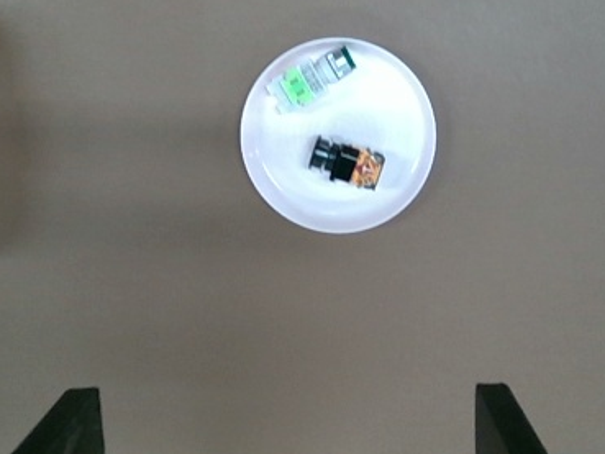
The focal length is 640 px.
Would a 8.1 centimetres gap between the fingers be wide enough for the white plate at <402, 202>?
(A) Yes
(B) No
(B)
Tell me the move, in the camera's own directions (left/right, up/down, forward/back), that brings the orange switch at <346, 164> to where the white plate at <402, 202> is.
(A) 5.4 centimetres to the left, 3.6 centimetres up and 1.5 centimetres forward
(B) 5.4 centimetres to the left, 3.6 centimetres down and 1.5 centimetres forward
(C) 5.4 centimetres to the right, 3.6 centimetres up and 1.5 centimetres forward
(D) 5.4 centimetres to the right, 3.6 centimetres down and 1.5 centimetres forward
(D)
